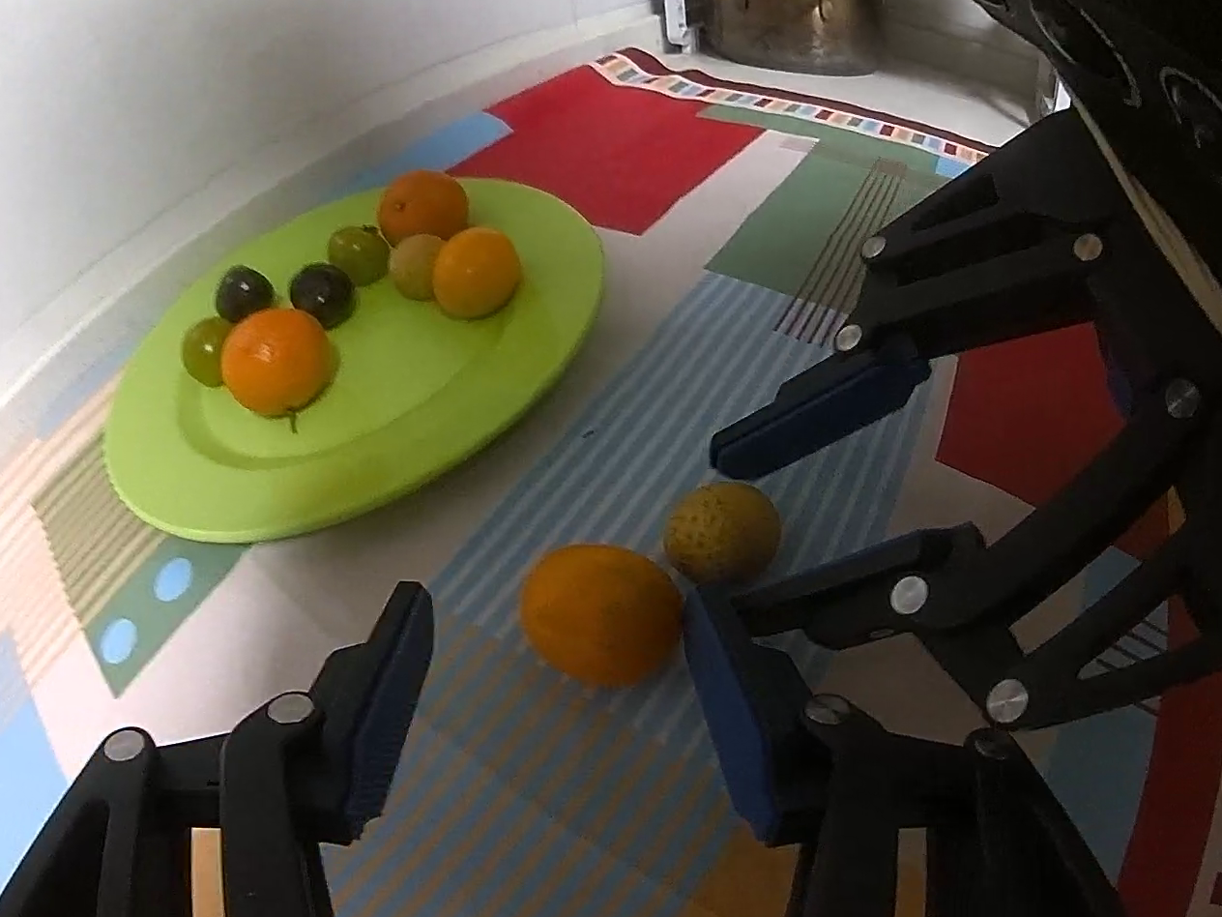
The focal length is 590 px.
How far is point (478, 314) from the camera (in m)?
0.214
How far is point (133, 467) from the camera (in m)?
0.178
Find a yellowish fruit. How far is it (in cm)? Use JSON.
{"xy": [722, 531], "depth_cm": 12.9}
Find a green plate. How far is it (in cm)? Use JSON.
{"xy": [392, 447], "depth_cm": 17.3}
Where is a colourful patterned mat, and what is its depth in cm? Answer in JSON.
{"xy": [662, 176], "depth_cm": 29.6}
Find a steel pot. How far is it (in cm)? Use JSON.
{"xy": [788, 12], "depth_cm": 39.5}
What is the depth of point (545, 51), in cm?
39.7
